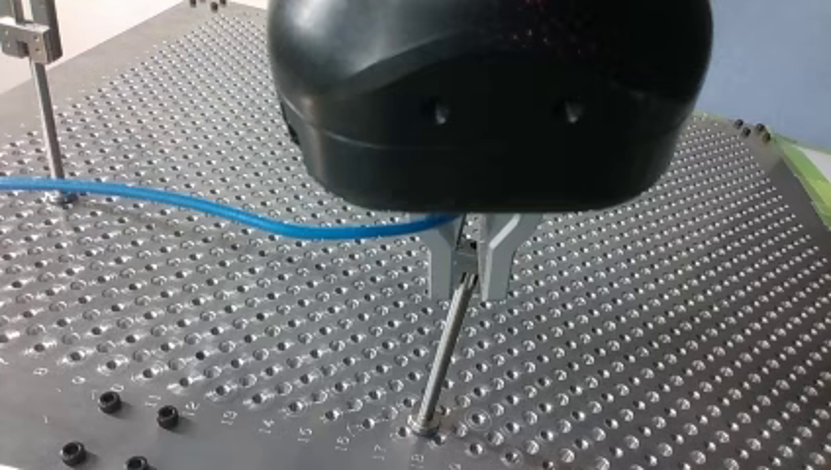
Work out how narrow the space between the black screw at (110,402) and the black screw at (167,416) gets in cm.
2.0
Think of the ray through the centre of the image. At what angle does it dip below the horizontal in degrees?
35
